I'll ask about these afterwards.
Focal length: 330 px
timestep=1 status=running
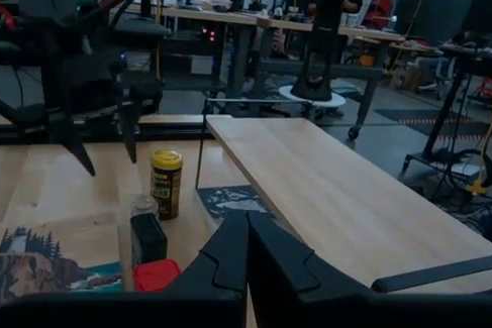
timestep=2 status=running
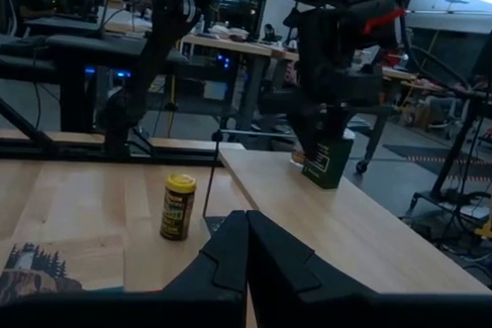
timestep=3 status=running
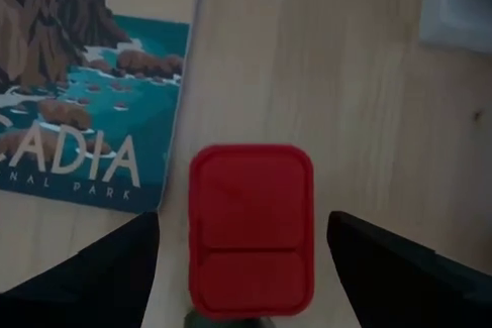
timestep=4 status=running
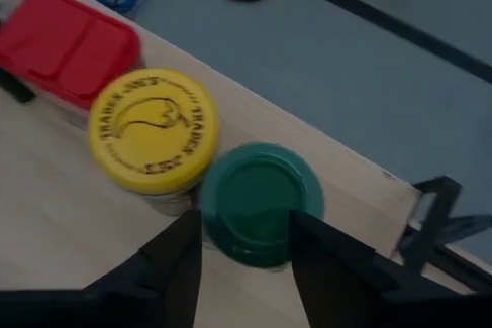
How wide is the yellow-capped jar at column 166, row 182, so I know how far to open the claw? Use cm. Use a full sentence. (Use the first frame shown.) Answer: For the yellow-capped jar at column 166, row 182, the width is 4.4 cm.
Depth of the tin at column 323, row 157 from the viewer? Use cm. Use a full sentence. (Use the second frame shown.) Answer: Seen from the camera, the tin at column 323, row 157 lies at a depth of 48.2 cm.
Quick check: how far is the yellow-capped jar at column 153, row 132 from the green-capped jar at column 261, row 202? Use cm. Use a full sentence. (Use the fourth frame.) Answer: The Euclidean distance from the yellow-capped jar at column 153, row 132 to the green-capped jar at column 261, row 202 measures 4.5 cm.
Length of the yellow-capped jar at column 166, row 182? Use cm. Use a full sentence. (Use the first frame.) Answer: In real life, the yellow-capped jar at column 166, row 182 is about 11.6 cm long.
